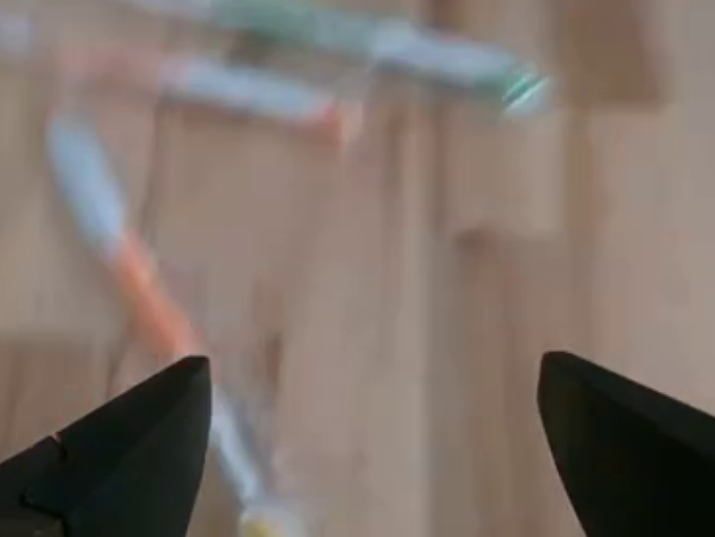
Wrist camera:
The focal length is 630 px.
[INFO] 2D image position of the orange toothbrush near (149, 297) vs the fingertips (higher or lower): higher
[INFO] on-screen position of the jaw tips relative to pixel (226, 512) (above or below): above
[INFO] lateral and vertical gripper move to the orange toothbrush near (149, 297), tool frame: left by 6.6 centimeters, then down by 2.3 centimeters
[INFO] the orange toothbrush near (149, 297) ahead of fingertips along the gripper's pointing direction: 8.6 centimeters
